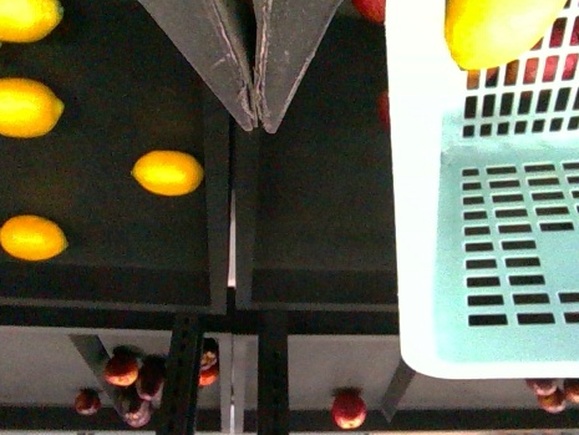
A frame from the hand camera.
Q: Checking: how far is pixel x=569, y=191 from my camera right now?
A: 37.7 cm
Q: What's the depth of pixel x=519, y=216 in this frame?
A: 37.5 cm
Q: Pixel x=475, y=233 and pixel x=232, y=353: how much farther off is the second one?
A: 65.9 cm
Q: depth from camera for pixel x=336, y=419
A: 142.3 cm
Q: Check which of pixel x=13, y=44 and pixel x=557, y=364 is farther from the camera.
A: pixel x=13, y=44
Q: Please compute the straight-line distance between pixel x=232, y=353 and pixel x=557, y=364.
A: 80.2 cm
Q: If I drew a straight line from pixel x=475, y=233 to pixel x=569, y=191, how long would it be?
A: 8.5 cm
